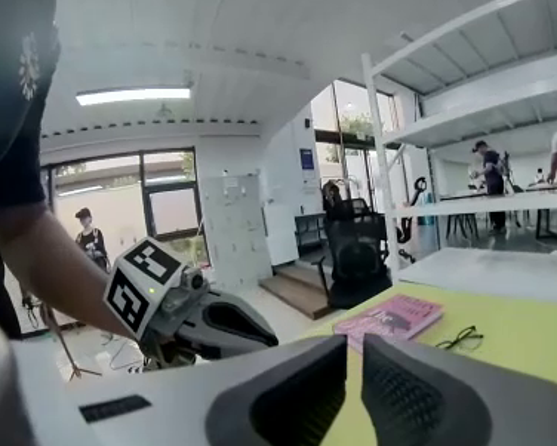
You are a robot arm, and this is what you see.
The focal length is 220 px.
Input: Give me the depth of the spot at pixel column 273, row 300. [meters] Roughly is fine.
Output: About 2.97 meters.
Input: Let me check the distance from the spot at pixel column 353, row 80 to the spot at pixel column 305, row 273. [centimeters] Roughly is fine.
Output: That's roughly 529 centimeters.
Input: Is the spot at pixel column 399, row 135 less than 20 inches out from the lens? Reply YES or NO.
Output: NO
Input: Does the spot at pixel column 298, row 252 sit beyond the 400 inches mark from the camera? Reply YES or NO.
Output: NO
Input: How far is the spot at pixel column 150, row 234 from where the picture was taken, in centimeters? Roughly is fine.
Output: Around 379 centimeters.
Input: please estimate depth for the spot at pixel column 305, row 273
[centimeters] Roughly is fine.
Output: I'd estimate 326 centimeters.
